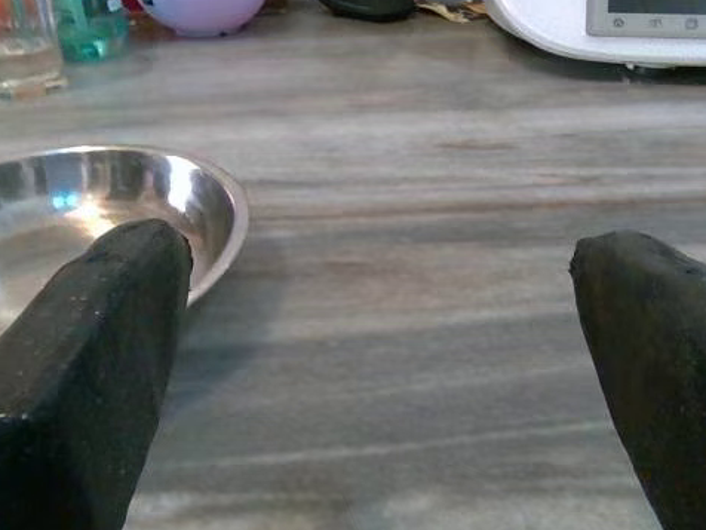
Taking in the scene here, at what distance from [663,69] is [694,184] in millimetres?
192

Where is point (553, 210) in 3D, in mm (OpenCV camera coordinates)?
(88, -24, 263)

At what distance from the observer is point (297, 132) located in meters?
0.346

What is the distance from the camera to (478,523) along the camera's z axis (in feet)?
0.460

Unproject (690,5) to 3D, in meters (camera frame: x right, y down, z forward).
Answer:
(0.230, -0.177, 0.406)

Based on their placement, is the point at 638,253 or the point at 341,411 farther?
the point at 341,411

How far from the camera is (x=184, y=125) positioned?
36.4 cm

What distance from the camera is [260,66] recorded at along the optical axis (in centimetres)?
46.9

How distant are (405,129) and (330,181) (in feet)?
0.259

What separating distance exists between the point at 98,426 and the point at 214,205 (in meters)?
0.166

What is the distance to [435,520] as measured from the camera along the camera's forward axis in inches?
5.55

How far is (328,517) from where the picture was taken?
0.142 m

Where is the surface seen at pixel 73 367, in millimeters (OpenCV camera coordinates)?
(-29, 11, 62)

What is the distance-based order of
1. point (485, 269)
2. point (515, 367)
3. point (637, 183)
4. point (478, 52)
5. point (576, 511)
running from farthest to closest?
point (478, 52), point (637, 183), point (485, 269), point (515, 367), point (576, 511)

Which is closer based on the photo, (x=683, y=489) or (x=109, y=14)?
(x=683, y=489)

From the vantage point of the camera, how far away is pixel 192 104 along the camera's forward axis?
396 millimetres

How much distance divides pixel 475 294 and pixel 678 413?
140mm

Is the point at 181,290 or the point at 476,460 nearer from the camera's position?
the point at 181,290

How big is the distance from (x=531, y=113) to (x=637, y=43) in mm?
115

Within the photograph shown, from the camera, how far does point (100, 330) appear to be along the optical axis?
0.220 feet

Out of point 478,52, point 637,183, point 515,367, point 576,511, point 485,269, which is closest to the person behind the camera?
point 576,511

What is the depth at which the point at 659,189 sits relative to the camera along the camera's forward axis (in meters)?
0.277

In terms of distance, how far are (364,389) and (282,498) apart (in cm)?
4.1
